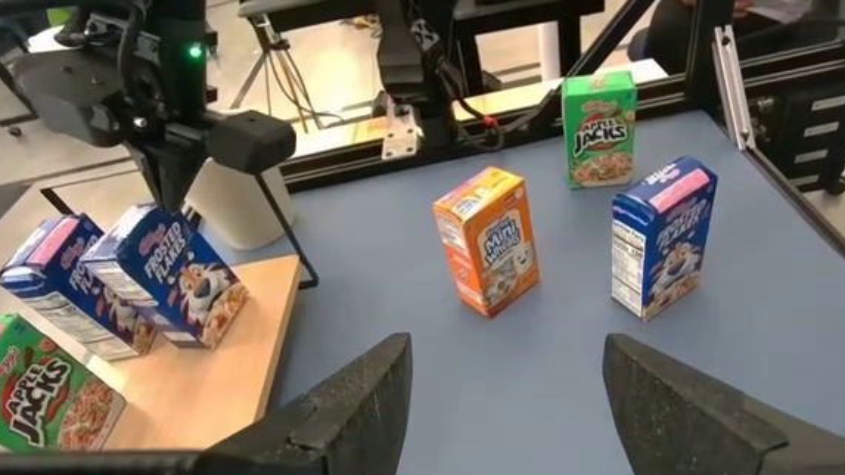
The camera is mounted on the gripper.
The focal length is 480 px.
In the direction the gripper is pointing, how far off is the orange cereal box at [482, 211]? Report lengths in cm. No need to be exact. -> About 28 cm
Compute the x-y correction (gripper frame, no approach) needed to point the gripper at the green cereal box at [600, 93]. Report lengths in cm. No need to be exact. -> 13 cm right, 6 cm up
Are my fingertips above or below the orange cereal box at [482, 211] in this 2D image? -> Below
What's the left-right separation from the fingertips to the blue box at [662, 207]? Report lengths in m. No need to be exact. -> 0.13 m right
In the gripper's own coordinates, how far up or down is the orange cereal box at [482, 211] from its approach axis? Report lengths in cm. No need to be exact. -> 3 cm down
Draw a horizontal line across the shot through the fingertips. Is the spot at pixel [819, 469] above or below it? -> Below
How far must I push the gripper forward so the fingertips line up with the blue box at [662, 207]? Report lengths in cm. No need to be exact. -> About 24 cm
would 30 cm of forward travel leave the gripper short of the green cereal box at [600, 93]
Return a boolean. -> True
